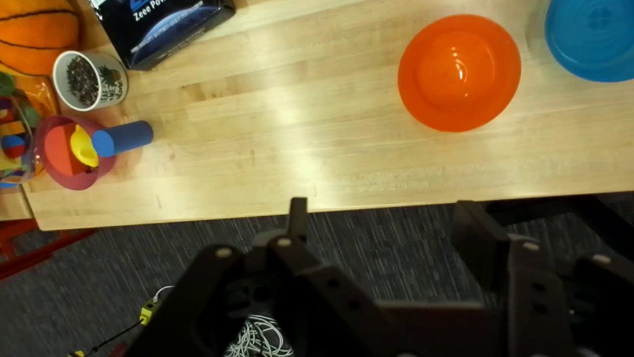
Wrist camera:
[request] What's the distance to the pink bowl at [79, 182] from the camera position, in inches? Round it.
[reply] Approx. 23 inches.
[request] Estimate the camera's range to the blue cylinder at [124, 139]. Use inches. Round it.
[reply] Approx. 20 inches.
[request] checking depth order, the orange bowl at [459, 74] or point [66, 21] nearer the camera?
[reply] The orange bowl at [459, 74].
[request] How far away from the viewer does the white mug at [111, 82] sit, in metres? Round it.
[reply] Approx. 0.52 metres.
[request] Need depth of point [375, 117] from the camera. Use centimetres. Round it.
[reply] Approx. 47 centimetres.
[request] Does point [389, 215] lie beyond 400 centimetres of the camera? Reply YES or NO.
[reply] NO.
